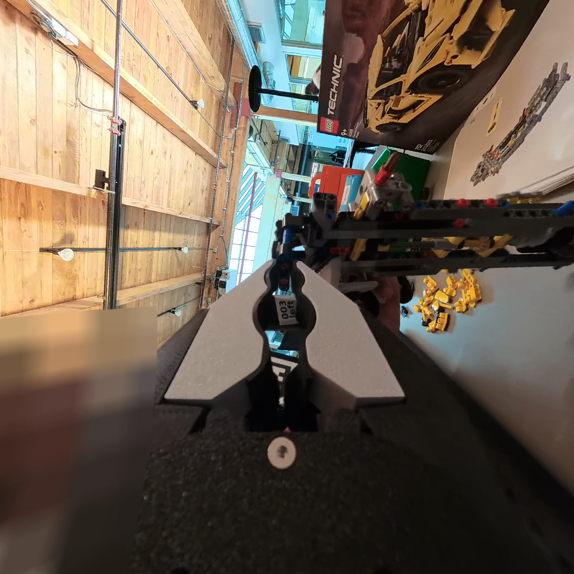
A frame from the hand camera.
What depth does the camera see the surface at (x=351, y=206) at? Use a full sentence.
Along the camera's viewing axis, the surface at (x=351, y=206) is 0.173 m out.

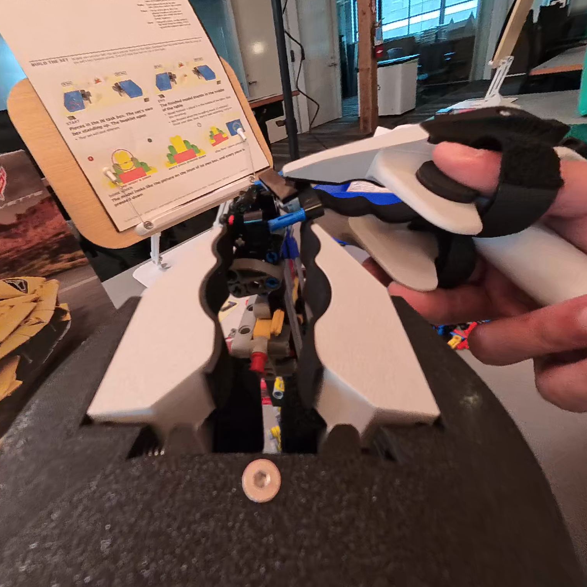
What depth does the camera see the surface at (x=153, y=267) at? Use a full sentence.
Along the camera's viewing axis, the surface at (x=153, y=267) is 0.586 m out.

